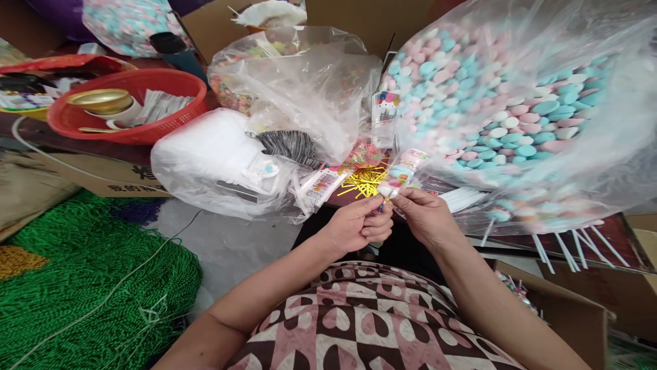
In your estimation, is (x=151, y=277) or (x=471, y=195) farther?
(x=151, y=277)

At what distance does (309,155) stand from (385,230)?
23.4 cm

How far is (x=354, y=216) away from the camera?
8.35 inches

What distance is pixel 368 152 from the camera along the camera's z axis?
0.334 metres

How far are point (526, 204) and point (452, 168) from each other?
0.141 meters

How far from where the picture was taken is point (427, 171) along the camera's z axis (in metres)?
0.328

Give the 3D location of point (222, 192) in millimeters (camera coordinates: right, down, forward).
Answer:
(-211, 21, 325)

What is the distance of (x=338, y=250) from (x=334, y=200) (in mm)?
130

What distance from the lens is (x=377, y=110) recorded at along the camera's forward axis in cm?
34.8

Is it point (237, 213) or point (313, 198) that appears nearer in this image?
point (237, 213)

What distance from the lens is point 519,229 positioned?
25.8 centimetres

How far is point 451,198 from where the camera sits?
1.074ft

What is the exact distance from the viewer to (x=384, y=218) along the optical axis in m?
0.219

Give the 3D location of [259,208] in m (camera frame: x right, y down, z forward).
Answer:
(-0.116, 0.054, 0.279)

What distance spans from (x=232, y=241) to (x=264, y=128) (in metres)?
0.849

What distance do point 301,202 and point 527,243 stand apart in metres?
0.439

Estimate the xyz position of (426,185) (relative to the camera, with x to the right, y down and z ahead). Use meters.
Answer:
(0.216, 0.003, 0.346)

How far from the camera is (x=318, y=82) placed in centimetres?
32.6

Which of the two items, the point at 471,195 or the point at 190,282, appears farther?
the point at 190,282

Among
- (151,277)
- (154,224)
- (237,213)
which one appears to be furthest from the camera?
(154,224)

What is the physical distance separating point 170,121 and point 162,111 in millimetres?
118

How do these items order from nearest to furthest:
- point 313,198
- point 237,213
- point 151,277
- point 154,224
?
point 237,213 < point 313,198 < point 151,277 < point 154,224

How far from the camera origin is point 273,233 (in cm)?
89.9
